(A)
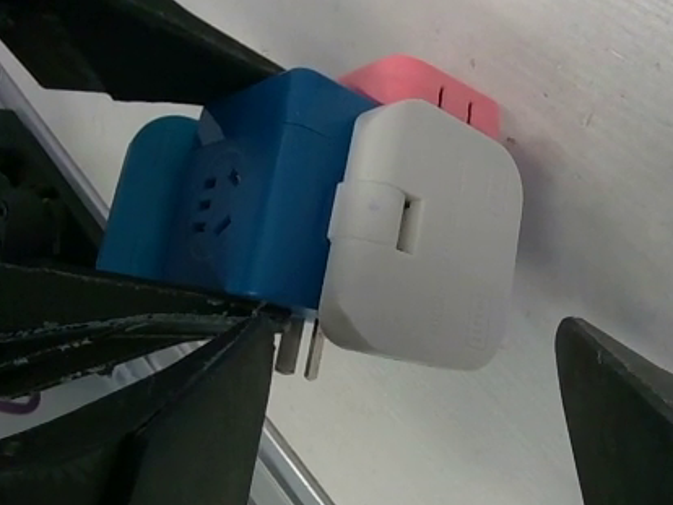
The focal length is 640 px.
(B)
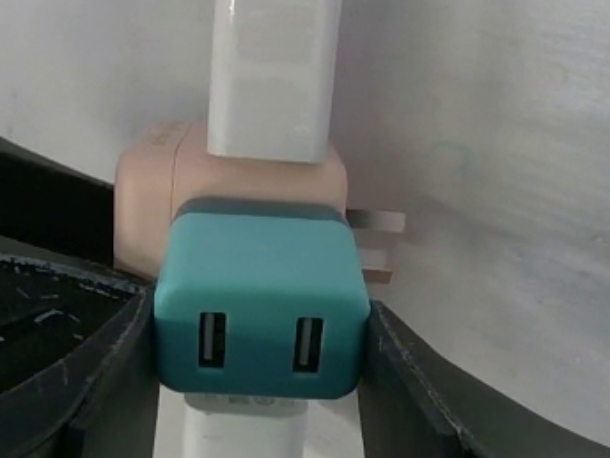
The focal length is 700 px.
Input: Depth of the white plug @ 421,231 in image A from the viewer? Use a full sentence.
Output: The camera sees the white plug @ 421,231 in image A at a depth of 15.6 centimeters.
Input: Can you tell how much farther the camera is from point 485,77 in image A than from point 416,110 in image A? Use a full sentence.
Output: The additional distance from the camera to point 485,77 in image A, beyond point 416,110 in image A, is 7.3 centimeters.
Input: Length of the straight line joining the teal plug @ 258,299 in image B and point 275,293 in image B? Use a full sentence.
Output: The Euclidean distance from the teal plug @ 258,299 in image B to point 275,293 in image B measures 0.3 centimeters.
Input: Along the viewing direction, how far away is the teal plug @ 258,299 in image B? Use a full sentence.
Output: The depth of the teal plug @ 258,299 in image B is 12.6 centimeters.
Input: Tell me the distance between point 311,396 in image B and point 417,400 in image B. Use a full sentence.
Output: The real-world distance between point 311,396 in image B and point 417,400 in image B is approximately 4.4 centimeters.
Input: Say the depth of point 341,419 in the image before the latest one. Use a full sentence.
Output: The distance between the lens and point 341,419 in the image before the latest one is 29.5 centimeters.
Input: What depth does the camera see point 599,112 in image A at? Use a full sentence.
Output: Point 599,112 in image A has a depth from the camera of 20.2 centimeters.
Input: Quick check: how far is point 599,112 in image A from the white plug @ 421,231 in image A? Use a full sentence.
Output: Point 599,112 in image A and the white plug @ 421,231 in image A are 9.0 centimeters apart.
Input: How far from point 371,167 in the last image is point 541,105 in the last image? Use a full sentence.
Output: Going straight from point 541,105 in the last image to point 371,167 in the last image covers 5.8 centimeters.
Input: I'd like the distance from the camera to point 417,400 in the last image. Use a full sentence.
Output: In camera coordinates, point 417,400 in the last image has a depth of 9.2 centimeters.
